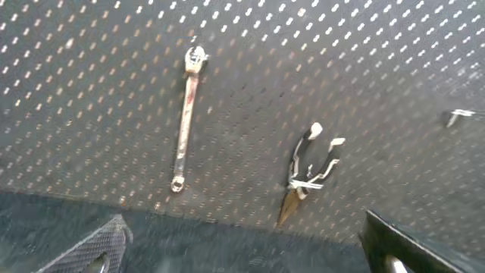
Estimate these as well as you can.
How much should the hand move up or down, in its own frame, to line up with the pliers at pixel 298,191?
You'd move 14.4 cm down.
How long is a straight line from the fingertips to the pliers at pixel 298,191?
The pliers at pixel 298,191 are 26.0 cm away.
